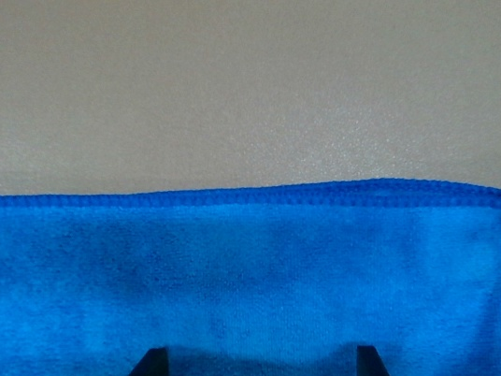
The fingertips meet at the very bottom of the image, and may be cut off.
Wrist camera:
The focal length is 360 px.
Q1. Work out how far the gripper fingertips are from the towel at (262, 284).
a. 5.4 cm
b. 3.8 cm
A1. b.

